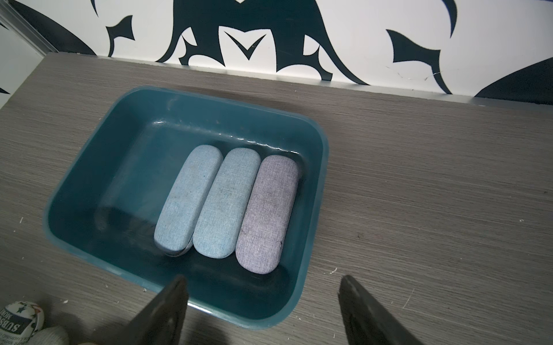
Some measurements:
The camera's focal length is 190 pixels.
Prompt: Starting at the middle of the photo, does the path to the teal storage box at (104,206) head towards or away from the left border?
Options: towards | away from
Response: towards

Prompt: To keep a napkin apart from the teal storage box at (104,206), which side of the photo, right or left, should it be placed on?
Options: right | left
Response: right

